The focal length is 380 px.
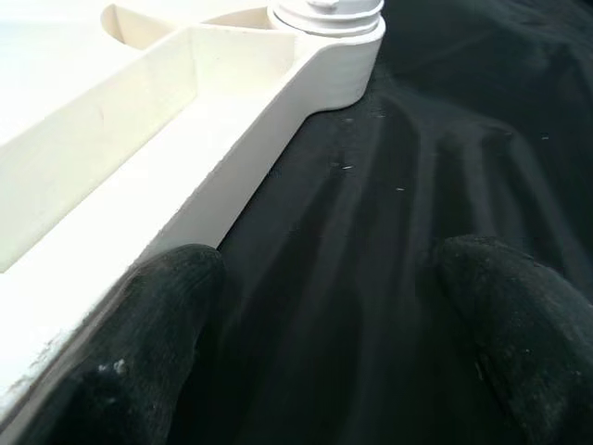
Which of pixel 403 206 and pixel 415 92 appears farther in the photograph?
pixel 415 92

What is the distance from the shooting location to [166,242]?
84 mm

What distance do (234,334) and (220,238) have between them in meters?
0.030

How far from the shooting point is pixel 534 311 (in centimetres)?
6.5

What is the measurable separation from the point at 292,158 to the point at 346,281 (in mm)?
61

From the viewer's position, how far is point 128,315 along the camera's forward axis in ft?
0.202

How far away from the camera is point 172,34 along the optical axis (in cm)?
16.5

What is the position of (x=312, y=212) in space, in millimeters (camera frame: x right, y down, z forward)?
(6, -2, 129)

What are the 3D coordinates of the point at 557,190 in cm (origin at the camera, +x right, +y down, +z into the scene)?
(10.1, -1.0, 14.5)

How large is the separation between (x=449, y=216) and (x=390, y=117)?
0.069 metres

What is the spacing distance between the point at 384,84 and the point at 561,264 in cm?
12.5

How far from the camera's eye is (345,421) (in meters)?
0.083

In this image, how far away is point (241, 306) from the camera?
0.334 ft

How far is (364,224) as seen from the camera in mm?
126

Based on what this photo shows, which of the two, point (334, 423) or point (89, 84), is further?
point (89, 84)

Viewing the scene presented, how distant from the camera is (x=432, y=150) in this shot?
0.525 ft

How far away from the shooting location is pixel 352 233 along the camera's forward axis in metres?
0.123

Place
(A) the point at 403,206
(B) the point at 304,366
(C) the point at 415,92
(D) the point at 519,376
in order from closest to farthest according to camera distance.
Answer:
(D) the point at 519,376 → (B) the point at 304,366 → (A) the point at 403,206 → (C) the point at 415,92

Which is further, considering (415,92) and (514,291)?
(415,92)

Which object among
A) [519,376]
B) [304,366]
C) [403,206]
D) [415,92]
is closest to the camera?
[519,376]

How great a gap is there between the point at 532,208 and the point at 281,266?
96mm

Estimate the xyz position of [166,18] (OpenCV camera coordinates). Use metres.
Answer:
(-0.057, -0.088, 0.165)
